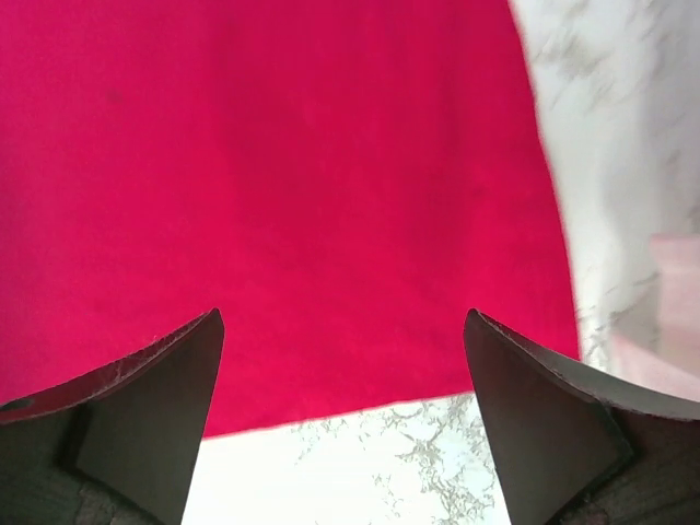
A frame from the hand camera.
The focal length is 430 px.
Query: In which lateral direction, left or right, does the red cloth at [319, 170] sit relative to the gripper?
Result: Left.
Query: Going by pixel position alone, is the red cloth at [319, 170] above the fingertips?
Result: Yes.
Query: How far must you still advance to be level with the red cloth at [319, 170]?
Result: 15.2 cm.
